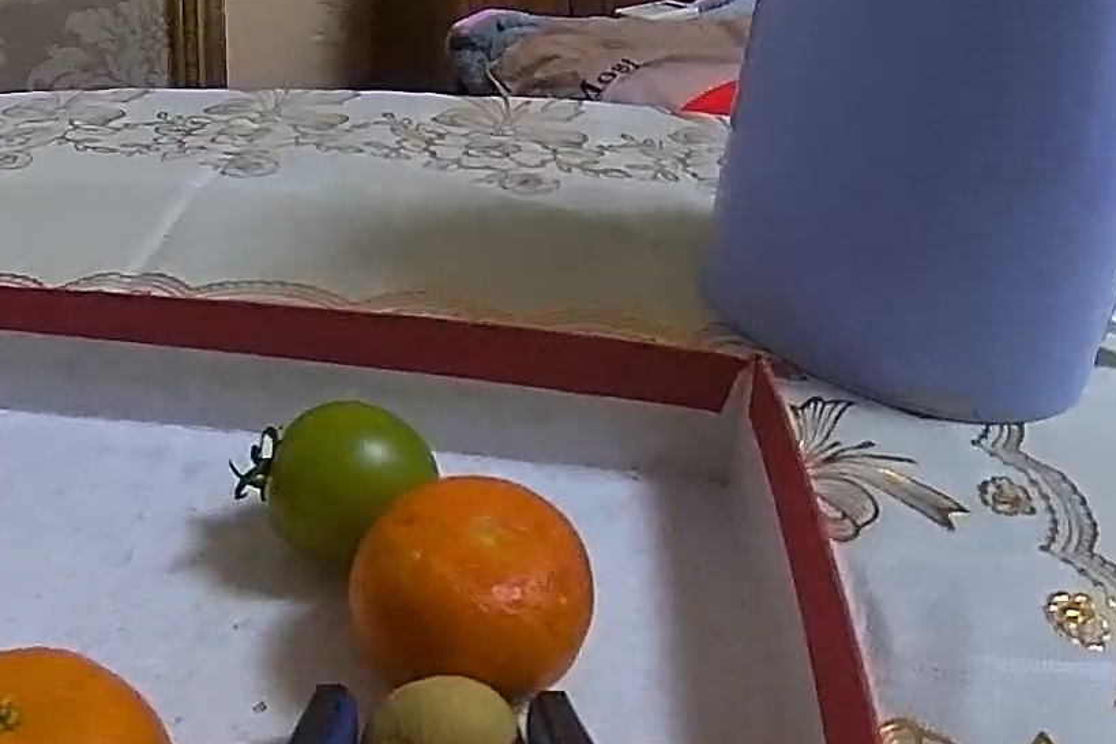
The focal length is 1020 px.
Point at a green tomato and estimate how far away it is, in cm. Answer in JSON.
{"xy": [344, 458], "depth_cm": 19.6}
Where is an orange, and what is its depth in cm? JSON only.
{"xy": [472, 575], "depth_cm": 16.6}
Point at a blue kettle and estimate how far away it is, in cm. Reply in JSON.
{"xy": [949, 164], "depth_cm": 25.3}
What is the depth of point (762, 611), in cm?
19.4
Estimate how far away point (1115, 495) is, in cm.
24.9
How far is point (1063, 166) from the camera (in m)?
0.245
